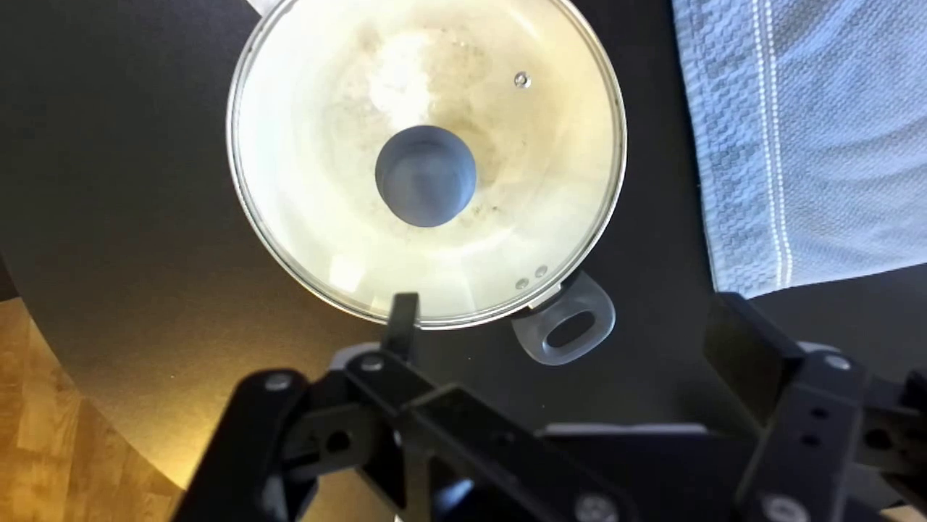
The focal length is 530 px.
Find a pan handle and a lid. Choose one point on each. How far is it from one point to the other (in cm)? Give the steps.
Pan handle: pixel (584, 298), depth ≈ 41.3 cm
Lid: pixel (426, 111), depth ≈ 40.8 cm
Difference in the image plane ≈ 18.9 cm
Depth difference = 41.3 − 40.8 = 0.5 cm
Straight-line distance = √(difference in the image plane² + depth difference²) = √(18.9² + 0.5²) = 18.9 cm
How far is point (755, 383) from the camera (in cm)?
13.4
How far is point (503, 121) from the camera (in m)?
0.409
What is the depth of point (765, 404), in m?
0.131
